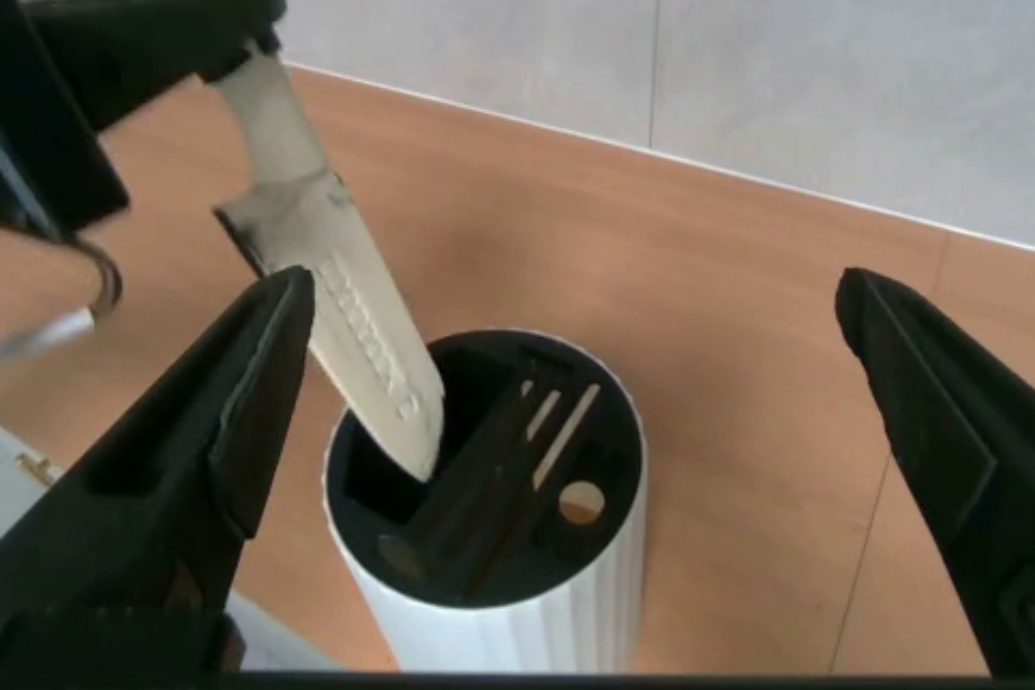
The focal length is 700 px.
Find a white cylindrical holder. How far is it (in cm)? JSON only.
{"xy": [491, 551], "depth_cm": 29.2}
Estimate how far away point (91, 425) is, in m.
0.610
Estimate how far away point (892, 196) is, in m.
0.682
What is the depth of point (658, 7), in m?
0.673
